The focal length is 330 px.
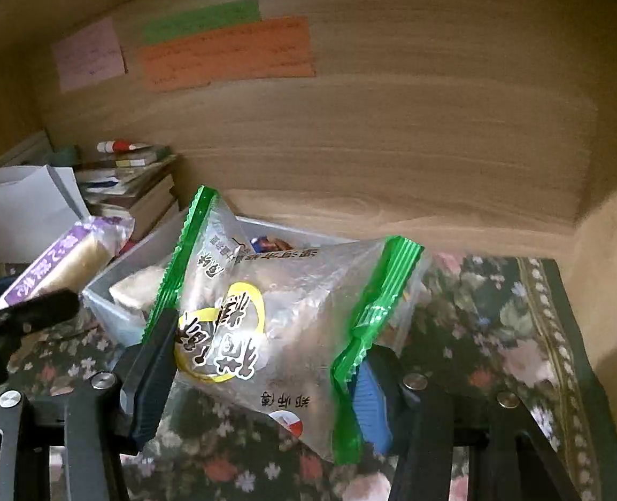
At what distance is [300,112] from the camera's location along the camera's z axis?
12.68 inches

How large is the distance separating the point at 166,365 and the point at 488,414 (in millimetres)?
91

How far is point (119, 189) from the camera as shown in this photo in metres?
0.30

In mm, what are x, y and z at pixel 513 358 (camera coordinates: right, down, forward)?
(189, 97, 247)

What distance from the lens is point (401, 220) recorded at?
1.211 ft

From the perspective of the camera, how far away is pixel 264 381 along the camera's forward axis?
9.6 centimetres

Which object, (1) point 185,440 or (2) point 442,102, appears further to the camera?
(2) point 442,102

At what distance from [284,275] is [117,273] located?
9.10 inches

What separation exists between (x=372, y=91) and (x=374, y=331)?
0.875 feet

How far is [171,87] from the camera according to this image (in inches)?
12.99

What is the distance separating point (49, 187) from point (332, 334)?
1.226 ft

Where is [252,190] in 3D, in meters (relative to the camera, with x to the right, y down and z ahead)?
(-0.067, -0.073, 0.395)

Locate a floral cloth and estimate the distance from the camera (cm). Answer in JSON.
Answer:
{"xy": [507, 353], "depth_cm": 25.2}

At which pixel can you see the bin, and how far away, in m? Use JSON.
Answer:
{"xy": [114, 310], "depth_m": 0.224}

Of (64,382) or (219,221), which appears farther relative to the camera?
(64,382)

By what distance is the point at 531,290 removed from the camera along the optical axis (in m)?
0.31

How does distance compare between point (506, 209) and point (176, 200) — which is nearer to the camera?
point (506, 209)

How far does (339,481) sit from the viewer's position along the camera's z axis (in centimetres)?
18.3

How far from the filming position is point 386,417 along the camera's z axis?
0.07 m
